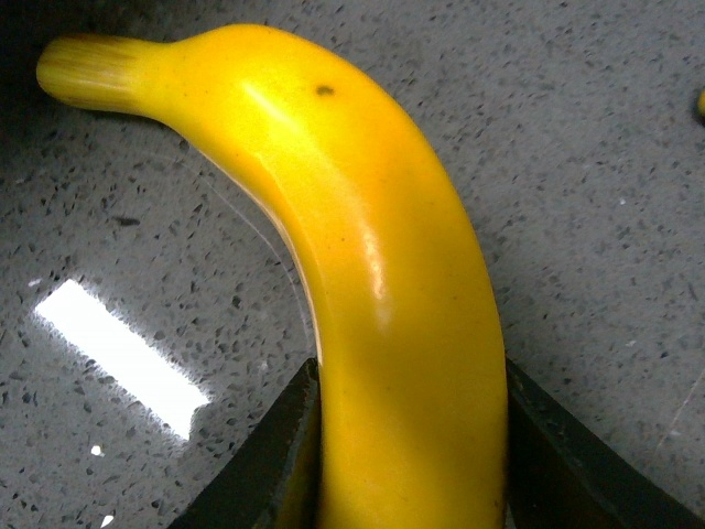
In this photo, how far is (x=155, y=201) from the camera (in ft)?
0.377

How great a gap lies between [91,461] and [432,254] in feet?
0.311

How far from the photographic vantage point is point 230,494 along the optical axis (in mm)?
61

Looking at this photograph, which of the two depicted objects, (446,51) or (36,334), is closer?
(36,334)

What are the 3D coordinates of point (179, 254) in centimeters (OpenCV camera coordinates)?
(-4.6, -0.4, 11.4)

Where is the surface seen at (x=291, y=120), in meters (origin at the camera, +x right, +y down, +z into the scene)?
(-0.011, -0.027, 0.079)

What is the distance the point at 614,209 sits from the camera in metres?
0.139

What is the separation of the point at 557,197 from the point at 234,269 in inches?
3.94

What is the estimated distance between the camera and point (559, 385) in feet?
0.416

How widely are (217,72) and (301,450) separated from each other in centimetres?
7.2

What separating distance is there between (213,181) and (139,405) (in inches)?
2.36

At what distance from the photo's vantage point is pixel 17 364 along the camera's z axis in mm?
105

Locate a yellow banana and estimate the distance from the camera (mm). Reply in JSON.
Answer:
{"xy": [364, 254], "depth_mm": 74}

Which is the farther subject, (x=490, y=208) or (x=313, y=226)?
(x=490, y=208)

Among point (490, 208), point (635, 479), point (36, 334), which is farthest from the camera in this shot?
point (490, 208)

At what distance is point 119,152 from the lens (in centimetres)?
11.5

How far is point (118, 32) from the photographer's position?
120 millimetres

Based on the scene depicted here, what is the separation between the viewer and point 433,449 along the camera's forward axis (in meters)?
0.071
